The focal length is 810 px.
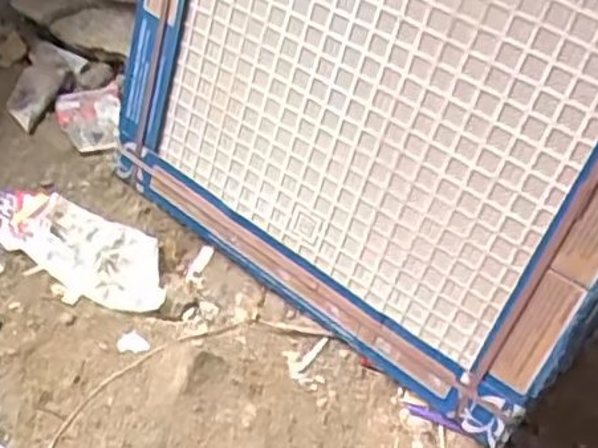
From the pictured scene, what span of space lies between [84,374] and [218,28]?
1.353 feet

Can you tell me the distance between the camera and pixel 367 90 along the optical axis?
803 millimetres

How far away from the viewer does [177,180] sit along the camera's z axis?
3.290 ft

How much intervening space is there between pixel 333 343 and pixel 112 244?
303 millimetres

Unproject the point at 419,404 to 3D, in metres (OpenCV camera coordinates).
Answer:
(0.135, 0.203, 0.910)

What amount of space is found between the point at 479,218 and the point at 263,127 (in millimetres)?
261

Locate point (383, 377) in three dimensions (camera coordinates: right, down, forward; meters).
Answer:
(0.097, 0.175, 0.926)

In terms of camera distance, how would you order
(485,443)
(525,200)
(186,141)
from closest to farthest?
(525,200) → (485,443) → (186,141)

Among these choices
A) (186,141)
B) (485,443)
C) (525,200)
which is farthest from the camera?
(186,141)

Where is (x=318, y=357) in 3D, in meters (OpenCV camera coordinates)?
(0.023, 0.154, 0.938)

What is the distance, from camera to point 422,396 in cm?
90.5

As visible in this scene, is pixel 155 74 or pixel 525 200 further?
pixel 155 74

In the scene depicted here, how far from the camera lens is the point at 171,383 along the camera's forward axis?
873 mm

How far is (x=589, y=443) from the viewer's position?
903 millimetres

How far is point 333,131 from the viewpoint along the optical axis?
0.844 metres

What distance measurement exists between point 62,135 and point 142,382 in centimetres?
39.4

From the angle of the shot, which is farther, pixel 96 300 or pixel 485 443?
pixel 96 300

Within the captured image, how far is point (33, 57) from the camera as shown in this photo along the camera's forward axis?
116.8 cm

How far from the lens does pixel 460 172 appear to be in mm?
783

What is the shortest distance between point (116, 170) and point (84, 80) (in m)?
0.176

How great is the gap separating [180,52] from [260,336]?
0.342 m

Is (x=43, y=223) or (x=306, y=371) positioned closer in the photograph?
(x=306, y=371)

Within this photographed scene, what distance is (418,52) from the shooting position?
765 millimetres
